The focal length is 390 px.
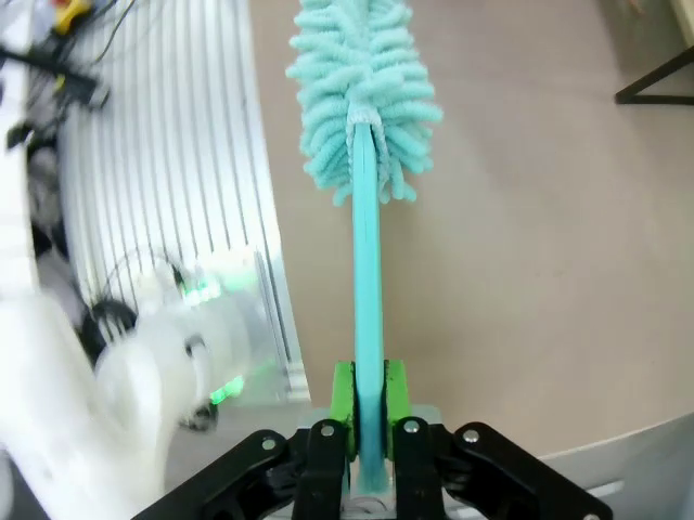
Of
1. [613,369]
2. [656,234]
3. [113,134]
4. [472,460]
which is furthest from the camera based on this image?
[113,134]

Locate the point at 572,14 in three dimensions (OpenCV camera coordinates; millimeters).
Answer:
(255, -287, 321)

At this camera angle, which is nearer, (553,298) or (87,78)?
(553,298)

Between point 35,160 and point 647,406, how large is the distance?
1089 mm

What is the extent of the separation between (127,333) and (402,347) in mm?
501

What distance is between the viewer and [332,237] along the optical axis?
40.6 centimetres

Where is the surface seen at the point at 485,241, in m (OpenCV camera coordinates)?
(0.141, -0.028, 0.379)

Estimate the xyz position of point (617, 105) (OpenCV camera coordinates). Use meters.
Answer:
(0.298, -0.179, 0.328)

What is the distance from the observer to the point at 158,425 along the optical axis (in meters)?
0.329

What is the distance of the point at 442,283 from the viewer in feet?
1.287

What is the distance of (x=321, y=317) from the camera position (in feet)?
1.376

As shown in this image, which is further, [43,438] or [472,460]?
[43,438]

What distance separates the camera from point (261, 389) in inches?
23.46

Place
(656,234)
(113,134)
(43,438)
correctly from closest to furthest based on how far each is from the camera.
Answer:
1. (43,438)
2. (656,234)
3. (113,134)

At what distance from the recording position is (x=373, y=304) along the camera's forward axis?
13.3cm

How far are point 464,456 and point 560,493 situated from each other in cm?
2.9

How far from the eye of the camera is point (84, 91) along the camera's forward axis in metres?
0.461

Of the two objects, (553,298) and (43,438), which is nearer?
(43,438)

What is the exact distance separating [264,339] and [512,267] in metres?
0.372

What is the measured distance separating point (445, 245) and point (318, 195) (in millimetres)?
140

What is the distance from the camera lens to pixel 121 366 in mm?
349

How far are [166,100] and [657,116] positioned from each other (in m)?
0.706

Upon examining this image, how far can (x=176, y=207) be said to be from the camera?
1.918 ft
